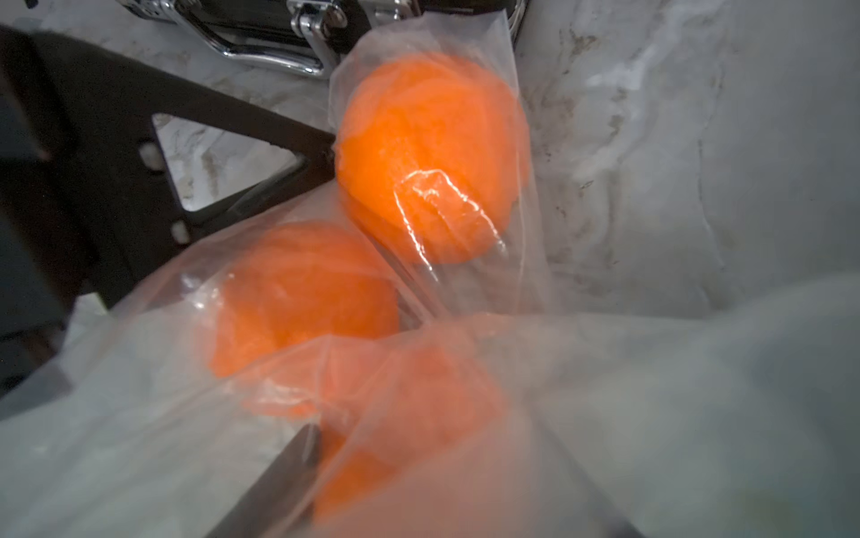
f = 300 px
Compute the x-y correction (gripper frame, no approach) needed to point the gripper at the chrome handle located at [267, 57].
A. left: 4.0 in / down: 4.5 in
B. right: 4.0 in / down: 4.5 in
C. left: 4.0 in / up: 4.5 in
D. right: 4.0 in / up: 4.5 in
C. left: 4.0 in / up: 4.5 in
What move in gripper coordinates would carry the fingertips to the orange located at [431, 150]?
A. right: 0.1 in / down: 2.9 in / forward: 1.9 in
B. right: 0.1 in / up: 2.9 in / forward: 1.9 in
B. right: 0.1 in / up: 2.9 in / forward: 1.9 in
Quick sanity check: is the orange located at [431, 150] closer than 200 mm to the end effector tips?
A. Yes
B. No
A. Yes
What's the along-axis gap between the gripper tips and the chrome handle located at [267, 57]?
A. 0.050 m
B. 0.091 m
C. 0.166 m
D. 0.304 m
C. 0.166 m
